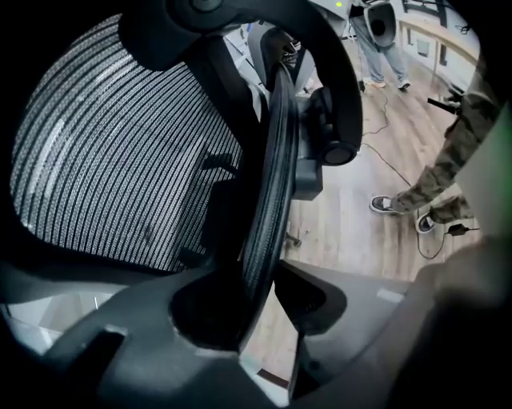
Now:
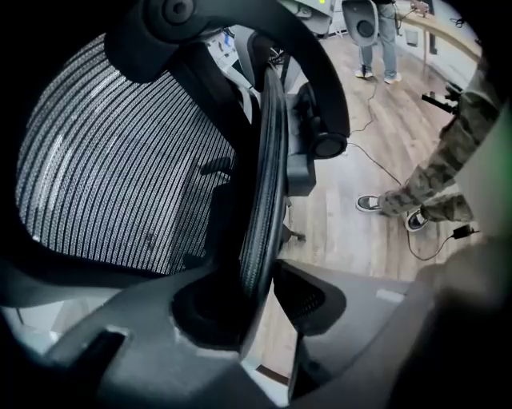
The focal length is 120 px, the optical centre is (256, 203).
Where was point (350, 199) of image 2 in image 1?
[364, 199]
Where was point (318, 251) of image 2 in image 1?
[331, 250]
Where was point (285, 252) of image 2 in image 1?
[294, 252]
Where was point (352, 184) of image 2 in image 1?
[366, 184]
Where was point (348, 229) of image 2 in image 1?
[361, 229]
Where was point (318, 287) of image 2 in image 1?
on the gripper
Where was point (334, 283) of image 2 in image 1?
on the gripper
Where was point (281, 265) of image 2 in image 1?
on the gripper
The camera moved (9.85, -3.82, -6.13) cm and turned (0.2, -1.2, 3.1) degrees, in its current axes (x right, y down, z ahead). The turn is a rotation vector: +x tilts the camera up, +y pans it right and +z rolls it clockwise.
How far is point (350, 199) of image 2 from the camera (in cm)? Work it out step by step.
Same point in image 1: (364, 199)
Lens distortion: too large to triangulate
Estimated depth ≈ 70.4 cm
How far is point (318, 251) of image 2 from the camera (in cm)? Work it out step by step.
Same point in image 1: (331, 250)
Lens distortion: too large to triangulate
Estimated depth ≈ 75.4 cm
